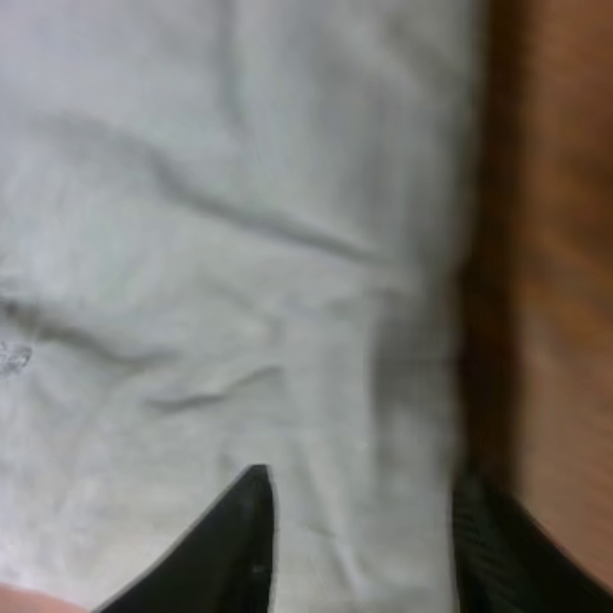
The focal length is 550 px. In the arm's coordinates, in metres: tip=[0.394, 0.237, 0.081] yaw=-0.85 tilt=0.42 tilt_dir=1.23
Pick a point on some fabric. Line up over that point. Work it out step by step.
Fabric: pixel (171, 167)
Where the gripper would land: (418, 392)
Gap right in the image ≈ -0.087 m
Gap up in the image ≈ 0.077 m
Image right, in the arm's axes = (cos(yaw), sin(yaw)) = (cos(-0.85), sin(-0.85)) = (0.660, -0.751)
Image up, in the arm's axes = (-sin(yaw), cos(yaw)) = (0.751, 0.660)
Move = gap right · image right + gap up · image up = -0.087 · (0.660, -0.751) + 0.077 · (0.751, 0.660) = (0.000, 0.116) m
Target = tip + move = (0.394, 0.237) + (0.000, 0.116) = (0.394, 0.353) m
Distance to move = √(0.000² + 0.116²) = 0.116 m
Lined up before the move (within 0.02 m)? 0.116 ≥ 0.02, so no
